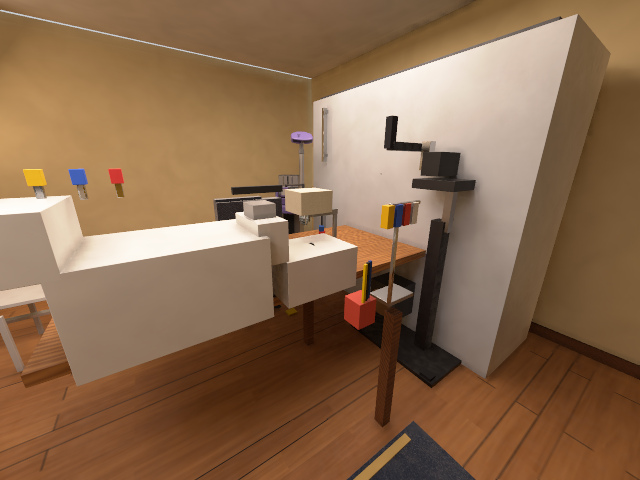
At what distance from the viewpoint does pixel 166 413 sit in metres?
1.439

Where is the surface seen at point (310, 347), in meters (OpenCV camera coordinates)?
(-0.074, 0.835, 1.959)

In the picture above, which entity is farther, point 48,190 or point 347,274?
point 48,190

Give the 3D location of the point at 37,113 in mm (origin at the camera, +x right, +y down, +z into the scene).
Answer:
(-2950, -1321, 2632)

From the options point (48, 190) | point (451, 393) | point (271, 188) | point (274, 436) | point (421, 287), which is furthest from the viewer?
point (48, 190)

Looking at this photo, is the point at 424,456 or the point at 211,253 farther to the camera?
the point at 424,456

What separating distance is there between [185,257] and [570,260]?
8.368 ft

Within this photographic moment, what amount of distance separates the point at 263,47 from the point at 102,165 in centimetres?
238.8

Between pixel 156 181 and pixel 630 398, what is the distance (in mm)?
4804

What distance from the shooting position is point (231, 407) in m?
1.477

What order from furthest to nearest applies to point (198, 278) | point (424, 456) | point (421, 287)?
point (421, 287) → point (424, 456) → point (198, 278)

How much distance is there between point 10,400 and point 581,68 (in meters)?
3.670

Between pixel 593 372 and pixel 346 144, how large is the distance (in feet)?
8.367

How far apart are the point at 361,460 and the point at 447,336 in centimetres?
104.3

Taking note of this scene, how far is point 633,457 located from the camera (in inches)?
48.84

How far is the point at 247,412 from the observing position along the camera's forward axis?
144.8 centimetres

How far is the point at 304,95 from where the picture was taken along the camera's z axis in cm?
422.4

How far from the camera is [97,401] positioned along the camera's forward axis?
1.507m

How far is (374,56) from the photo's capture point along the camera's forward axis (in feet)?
9.961

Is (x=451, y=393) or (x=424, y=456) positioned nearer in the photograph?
(x=424, y=456)

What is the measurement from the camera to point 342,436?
1325 millimetres

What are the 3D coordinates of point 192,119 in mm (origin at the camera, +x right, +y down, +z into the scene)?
(-1727, -1632, 3415)

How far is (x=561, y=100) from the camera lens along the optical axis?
1.228m
